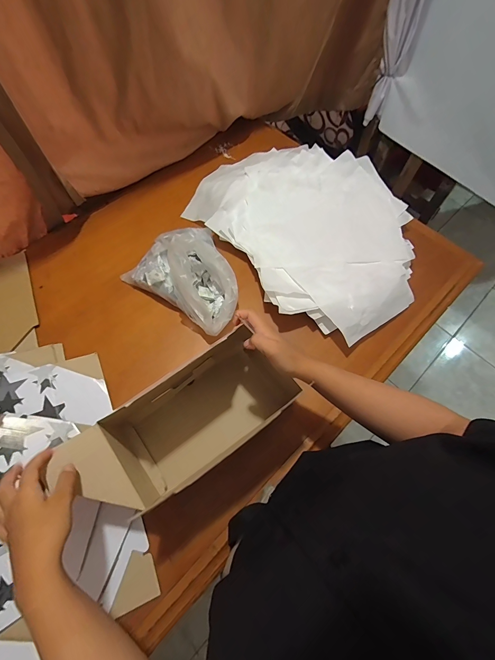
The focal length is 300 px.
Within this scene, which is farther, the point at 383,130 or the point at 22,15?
the point at 383,130

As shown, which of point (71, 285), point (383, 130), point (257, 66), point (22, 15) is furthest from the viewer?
point (383, 130)

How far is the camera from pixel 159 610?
0.451 m

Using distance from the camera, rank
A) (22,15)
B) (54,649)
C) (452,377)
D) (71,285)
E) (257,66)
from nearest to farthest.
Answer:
(54,649) < (22,15) < (71,285) < (257,66) < (452,377)

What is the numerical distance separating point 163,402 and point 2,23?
0.643 meters

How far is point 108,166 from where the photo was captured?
73.0 centimetres

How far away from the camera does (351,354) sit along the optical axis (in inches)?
23.91

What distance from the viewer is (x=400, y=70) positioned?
84.0 centimetres

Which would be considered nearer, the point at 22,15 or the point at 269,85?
the point at 22,15

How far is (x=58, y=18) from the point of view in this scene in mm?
501

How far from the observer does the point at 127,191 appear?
0.817 meters

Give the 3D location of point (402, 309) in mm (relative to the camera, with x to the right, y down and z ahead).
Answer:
(329, -44, 645)

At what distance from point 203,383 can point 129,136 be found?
1.998 ft

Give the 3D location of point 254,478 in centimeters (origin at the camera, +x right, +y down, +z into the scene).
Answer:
(1.3, 27.5, 56.6)

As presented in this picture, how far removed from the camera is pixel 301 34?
786 mm

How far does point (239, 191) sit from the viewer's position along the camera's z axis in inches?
29.17

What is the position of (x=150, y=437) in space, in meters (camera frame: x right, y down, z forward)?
(-0.172, 0.191, 0.544)

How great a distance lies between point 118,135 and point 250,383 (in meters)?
0.640

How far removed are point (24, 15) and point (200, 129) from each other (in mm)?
400

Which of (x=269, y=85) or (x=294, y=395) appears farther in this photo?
(x=269, y=85)

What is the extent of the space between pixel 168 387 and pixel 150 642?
1.195 ft

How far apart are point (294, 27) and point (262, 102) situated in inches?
6.60

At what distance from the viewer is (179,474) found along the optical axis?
531 mm
